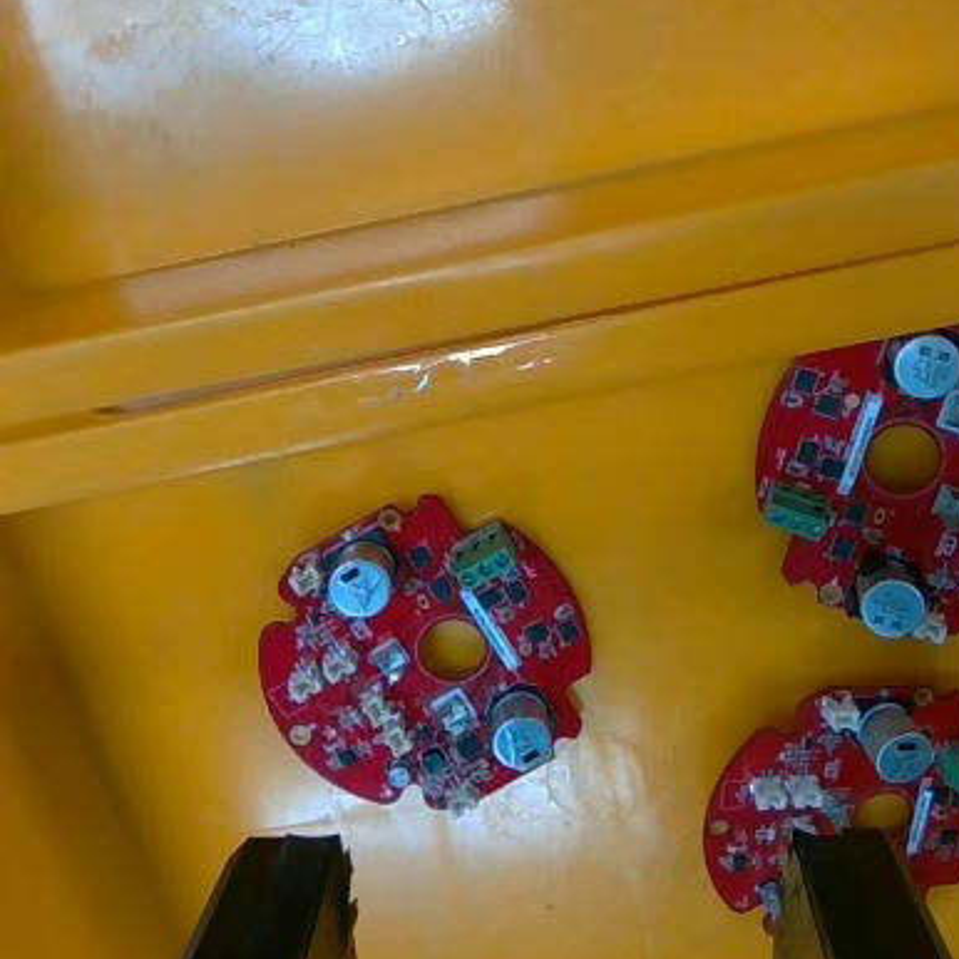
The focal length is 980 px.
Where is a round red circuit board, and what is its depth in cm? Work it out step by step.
Pixel: (751, 816)
Endpoints: (709, 808), (944, 782)
Size in the image = √((944 - 709)² + (808 - 782)²) = 236 px
True size ≈ 7.1 cm
Distance = focal length · true size / size in the image = 980 · 7.1 / 236 = 29.5 cm
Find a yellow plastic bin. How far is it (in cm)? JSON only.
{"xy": [334, 83], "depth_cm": 23.9}
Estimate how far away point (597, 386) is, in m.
0.193
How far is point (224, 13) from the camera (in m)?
0.235
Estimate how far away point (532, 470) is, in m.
0.267
